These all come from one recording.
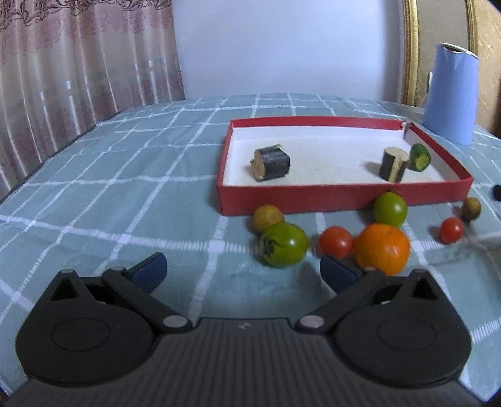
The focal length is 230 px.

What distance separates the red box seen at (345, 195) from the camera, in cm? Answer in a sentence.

The distance from the camera to the red box seen at (345, 195) is 19.6 cm.

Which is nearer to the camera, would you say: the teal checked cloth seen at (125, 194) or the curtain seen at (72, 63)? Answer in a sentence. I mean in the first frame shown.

In the comparison between the teal checked cloth seen at (125, 194) and the curtain seen at (72, 63), the closer to the camera is the teal checked cloth.

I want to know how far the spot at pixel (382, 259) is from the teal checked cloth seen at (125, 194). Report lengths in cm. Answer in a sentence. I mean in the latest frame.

Measured point to point, the spot at pixel (382, 259) and the teal checked cloth seen at (125, 194) are 27.1 cm apart.

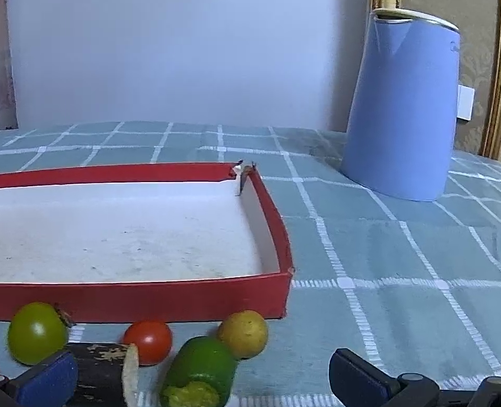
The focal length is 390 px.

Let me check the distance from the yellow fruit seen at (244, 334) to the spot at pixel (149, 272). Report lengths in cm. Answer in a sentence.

The spot at pixel (149, 272) lies at a distance from the yellow fruit seen at (244, 334) of about 10.3 cm.

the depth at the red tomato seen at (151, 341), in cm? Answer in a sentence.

Relative to the camera, the red tomato seen at (151, 341) sits at a depth of 18.6 cm.

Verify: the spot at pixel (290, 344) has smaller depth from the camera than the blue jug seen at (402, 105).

yes

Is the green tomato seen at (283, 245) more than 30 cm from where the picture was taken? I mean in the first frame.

no

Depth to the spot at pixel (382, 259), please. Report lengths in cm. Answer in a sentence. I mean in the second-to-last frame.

The depth of the spot at pixel (382, 259) is 13.2 cm.

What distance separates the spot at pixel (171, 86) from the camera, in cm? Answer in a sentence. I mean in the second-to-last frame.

Measured from the camera, the spot at pixel (171, 86) is 125.1 cm away.

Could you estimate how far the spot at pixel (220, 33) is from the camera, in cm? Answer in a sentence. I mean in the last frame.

The camera is separated from the spot at pixel (220, 33) by 106.5 cm.

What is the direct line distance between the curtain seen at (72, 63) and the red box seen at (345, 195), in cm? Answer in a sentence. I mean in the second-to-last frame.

distance from the curtain seen at (72, 63) to the red box seen at (345, 195) is roughly 105.6 cm

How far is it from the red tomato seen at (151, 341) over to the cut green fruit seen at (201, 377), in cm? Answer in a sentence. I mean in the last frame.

The real-world distance between the red tomato seen at (151, 341) and the cut green fruit seen at (201, 377) is approximately 4.2 cm.

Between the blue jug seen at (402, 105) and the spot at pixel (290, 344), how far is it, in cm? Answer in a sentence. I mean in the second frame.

The distance separating the spot at pixel (290, 344) and the blue jug seen at (402, 105) is roughly 32.8 cm.

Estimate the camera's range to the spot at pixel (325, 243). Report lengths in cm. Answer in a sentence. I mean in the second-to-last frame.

The estimated depth of the spot at pixel (325, 243) from the camera is 16.1 cm.

